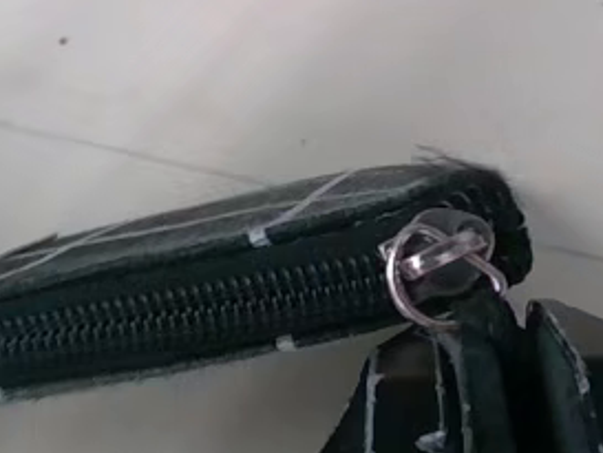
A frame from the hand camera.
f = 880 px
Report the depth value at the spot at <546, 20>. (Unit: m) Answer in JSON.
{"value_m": 0.260}
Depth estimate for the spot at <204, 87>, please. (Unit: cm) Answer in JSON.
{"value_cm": 28.7}
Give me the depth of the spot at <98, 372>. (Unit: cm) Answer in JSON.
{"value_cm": 10.9}
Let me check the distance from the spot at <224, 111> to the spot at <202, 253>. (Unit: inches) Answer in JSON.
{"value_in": 7.1}
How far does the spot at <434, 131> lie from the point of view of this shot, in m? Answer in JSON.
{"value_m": 0.247}
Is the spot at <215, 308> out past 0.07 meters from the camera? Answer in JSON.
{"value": true}
